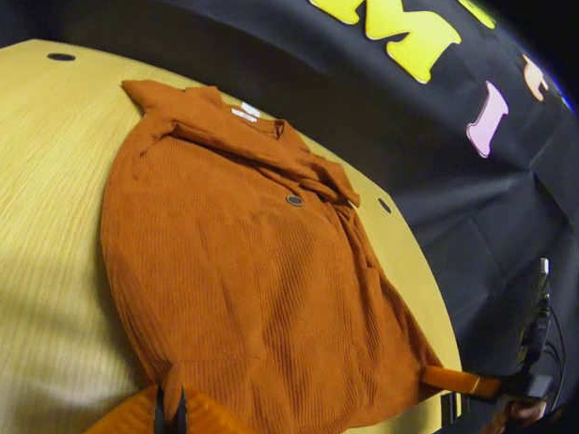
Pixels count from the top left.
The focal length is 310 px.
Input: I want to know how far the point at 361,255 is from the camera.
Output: 42 cm
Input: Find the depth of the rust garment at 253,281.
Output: 24 cm
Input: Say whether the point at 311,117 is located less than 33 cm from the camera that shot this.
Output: Nope
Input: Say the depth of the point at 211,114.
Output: 41 cm
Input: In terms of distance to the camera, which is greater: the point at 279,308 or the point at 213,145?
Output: The point at 213,145
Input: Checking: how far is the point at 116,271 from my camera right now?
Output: 16 cm
